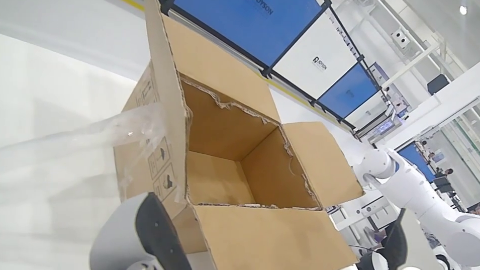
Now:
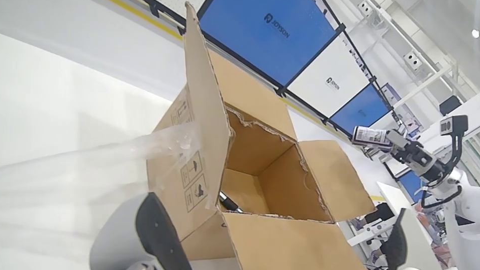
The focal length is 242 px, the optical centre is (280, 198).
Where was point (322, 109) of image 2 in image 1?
[309, 90]
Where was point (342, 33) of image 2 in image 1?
[328, 9]
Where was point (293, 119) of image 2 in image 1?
[277, 100]
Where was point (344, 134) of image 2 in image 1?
[332, 116]
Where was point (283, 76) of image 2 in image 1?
[268, 56]
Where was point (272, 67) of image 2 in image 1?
[256, 47]
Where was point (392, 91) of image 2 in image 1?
[380, 71]
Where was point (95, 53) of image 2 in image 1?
[64, 35]
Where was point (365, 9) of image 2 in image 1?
out of view
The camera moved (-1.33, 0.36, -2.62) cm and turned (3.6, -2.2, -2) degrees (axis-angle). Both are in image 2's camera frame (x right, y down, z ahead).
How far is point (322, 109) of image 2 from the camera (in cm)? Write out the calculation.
Match in image 1: (309, 90)
Lens distortion: small
Corrected for the turn = (309, 90) rotated by (-3.6, 2.2, 2) degrees = (321, 108)
Disparity in x = 321 - 322 = -1 px, too small to triangulate
Depth by eye ~ 405.8 cm
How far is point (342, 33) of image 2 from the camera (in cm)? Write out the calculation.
Match in image 1: (328, 9)
Lens distortion: too large to triangulate
Depth by eye ~ 287.8 cm
